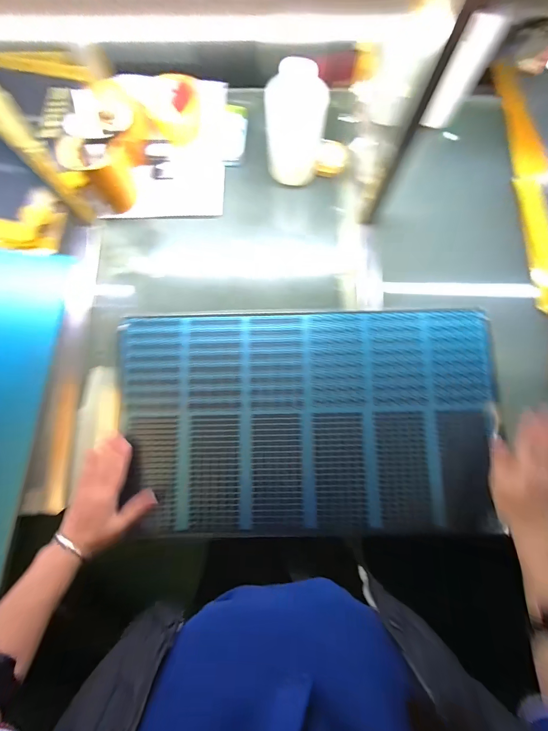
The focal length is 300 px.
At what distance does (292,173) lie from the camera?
0.547 metres

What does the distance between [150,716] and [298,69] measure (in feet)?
2.126

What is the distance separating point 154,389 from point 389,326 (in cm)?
41.0

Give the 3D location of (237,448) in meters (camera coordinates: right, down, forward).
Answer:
(-0.058, 0.133, 0.485)

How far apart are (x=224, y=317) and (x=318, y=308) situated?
16.4 centimetres

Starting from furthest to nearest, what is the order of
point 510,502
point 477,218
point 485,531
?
point 477,218 → point 485,531 → point 510,502

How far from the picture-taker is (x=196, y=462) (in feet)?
1.583

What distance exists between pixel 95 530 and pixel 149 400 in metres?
0.195

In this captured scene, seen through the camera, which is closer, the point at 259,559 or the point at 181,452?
the point at 181,452

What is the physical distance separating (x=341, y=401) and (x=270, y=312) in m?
0.192

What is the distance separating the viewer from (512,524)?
0.398 m

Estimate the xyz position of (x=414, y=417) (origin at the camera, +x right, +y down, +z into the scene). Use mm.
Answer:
(226, 83, 487)

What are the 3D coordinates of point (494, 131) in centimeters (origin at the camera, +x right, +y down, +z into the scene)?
(40.9, -43.2, 55.9)

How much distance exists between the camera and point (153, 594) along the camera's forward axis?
70.0 centimetres

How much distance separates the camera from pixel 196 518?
1.537 feet

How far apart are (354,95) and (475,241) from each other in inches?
13.96

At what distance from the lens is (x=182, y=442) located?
486 millimetres

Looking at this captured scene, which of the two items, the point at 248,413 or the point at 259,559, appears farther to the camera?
the point at 259,559

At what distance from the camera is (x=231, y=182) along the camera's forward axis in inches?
22.95

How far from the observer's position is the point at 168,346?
0.515m

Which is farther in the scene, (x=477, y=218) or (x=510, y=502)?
(x=477, y=218)

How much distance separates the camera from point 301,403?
0.491 metres

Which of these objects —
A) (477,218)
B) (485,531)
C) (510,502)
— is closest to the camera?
(510,502)
